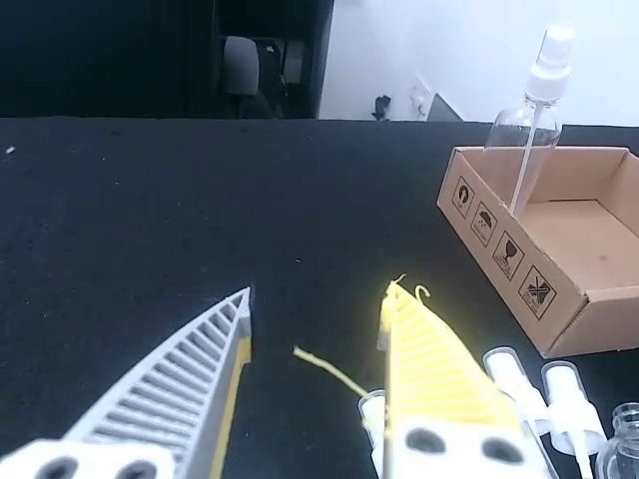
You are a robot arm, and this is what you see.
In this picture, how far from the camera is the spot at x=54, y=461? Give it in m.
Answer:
Approximately 0.068 meters.
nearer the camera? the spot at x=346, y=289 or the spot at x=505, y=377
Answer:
The spot at x=505, y=377, it seems.
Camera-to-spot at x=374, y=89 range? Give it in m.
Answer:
About 1.691 meters.
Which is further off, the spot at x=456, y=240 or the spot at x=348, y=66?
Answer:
the spot at x=348, y=66
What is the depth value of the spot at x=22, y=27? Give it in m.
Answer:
Roughly 0.579 meters from the viewpoint.
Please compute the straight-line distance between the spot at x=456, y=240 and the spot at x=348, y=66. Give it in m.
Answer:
About 1.463 meters apart.
